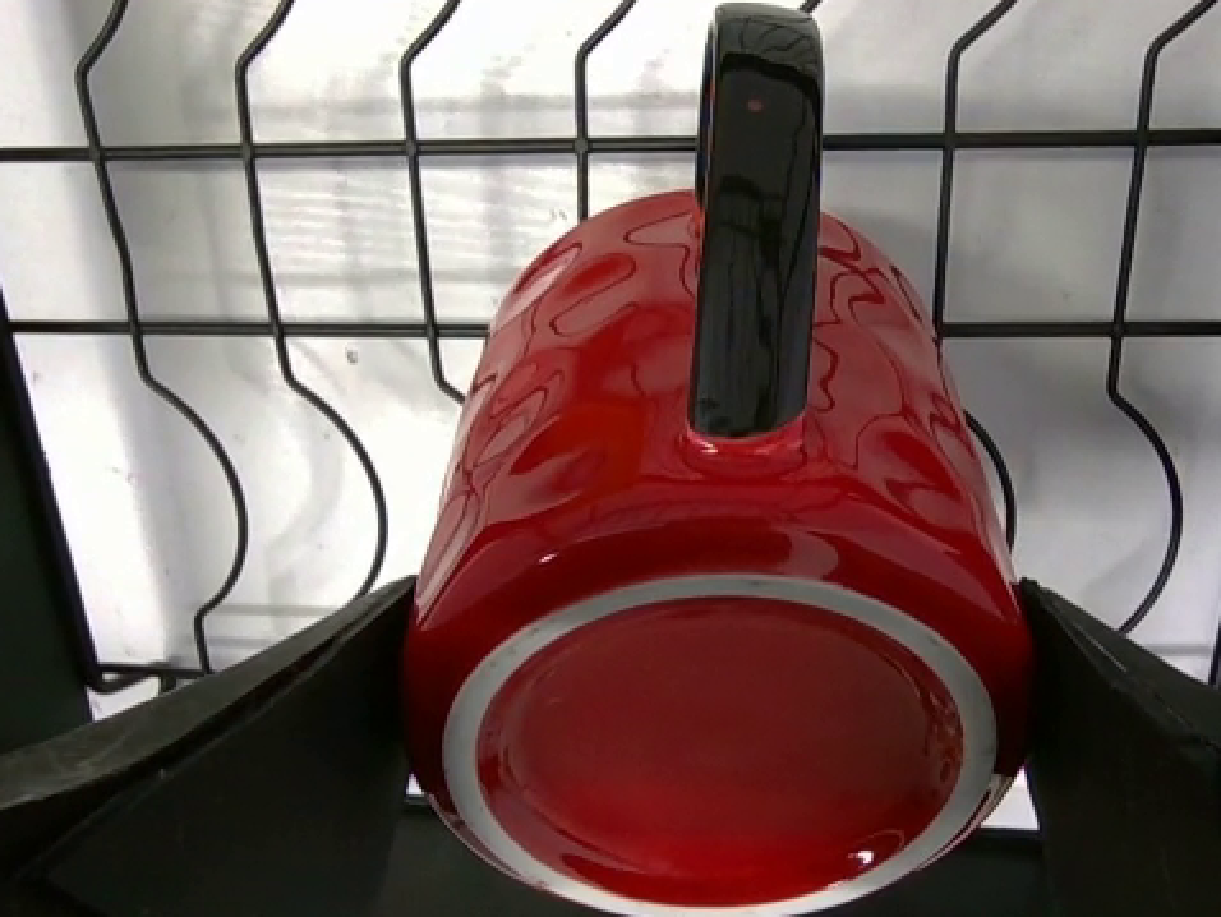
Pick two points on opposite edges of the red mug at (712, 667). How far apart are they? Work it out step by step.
Physical size ≈ 10.6 cm
Endpoints: (593, 218), (779, 916)
Size in pixels = √((779 - 593)² + (916 - 218)²) = 722 px
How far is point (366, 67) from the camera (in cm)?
21.6
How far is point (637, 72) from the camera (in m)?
0.21
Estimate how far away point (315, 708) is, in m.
0.11
